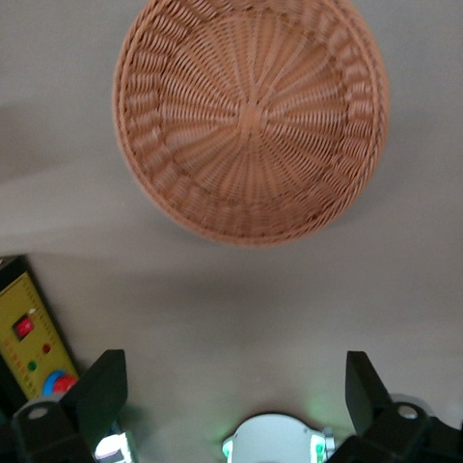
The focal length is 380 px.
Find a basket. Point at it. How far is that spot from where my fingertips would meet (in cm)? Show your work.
Where the fingertips would meet: pixel (239, 356), depth ≈ 16.3 cm
Basket: pixel (252, 103), depth ≈ 43.3 cm
Ahead = object depth - fingertip depth = 43.3 - 16.3 = 27.0 cm
Right of the fingertips ≈ -0.5 cm
Down from the fingertips ≈ -20.6 cm
Straight-line distance = √(ahead² + right² + down²) = √(27.0² + (-0.5)² + (-20.6)²) = 34.0 cm
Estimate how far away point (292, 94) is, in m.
0.425
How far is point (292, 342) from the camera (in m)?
0.591
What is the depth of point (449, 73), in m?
0.419
